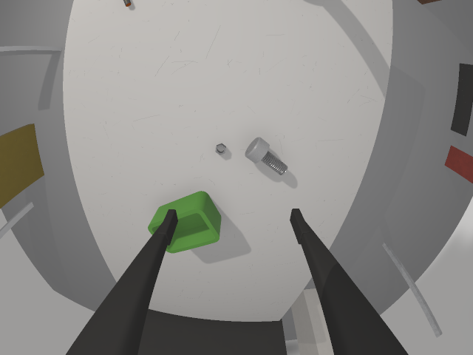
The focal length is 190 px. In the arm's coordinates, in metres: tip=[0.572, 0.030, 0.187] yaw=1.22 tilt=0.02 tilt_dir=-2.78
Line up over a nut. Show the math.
Nut: at (220, 152)
Going straight down, the gripper lands at: (235, 135)
Gap right in the image ≈ -0.024 m
Gap up in the image ≈ -0.028 m
Image right, in the arm's axes = (cos(yaw), sin(yaw)) = (cos(1.22), sin(1.22)) = (0.344, 0.939)
Image up, in the arm's axes = (-sin(yaw), cos(yaw)) = (-0.939, 0.344)
Move = gap right × image right + gap up × image up = -0.024 × (0.344, 0.939) + (-0.028) × (-0.939, 0.344) = (0.018, -0.032) m
New position = tip + move = (0.572, 0.030) + (0.018, -0.032) = (0.590, -0.002) m
Distance to move = √(0.018² + (-0.032)²) = 0.037 m
Lined up already (within 0.02 m)? 0.037 ≥ 0.02, so no
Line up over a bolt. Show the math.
Bolt: at (268, 157)
Going straight down, the gripper lands at: (235, 135)
Gap right in the image ≈ 0.051 m
Gap up in the image ≈ -0.029 m
Image right, in the arm's axes = (cos(yaw), sin(yaw)) = (cos(1.22), sin(1.22)) = (0.344, 0.939)
Image up, in the arm's axes = (-sin(yaw), cos(yaw)) = (-0.939, 0.344)
Move = gap right × image right + gap up × image up = 0.051 × (0.344, 0.939) + (-0.029) × (-0.939, 0.344) = (0.045, 0.038) m
New position = tip + move = (0.572, 0.030) + (0.045, 0.038) = (0.617, 0.068) m
Distance to move = √(0.045² + 0.038²) = 0.059 m
Lined up already (within 0.02 m)? 0.059 ≥ 0.02, so no
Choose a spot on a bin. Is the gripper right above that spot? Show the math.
Bin: at (191, 225)
Going straight down, the gripper lands at: (235, 135)
Gap right in the image ≈ -0.091 m
Gap up in the image ≈ -0.185 m
Image right, in the arm's axes = (cos(yaw), sin(yaw)) = (cos(1.22), sin(1.22)) = (0.344, 0.939)
Image up, in the arm's axes = (-sin(yaw), cos(yaw)) = (-0.939, 0.344)
Move = gap right × image right + gap up × image up = -0.091 × (0.344, 0.939) + (-0.185) × (-0.939, 0.344) = (0.142, -0.149) m
New position = tip + move = (0.572, 0.030) + (0.142, -0.149) = (0.714, -0.119) m
Distance to move = √(0.142² + (-0.149)²) = 0.206 m
Lined up (within 0.02 m)? 0.206 ≥ 0.02, so no
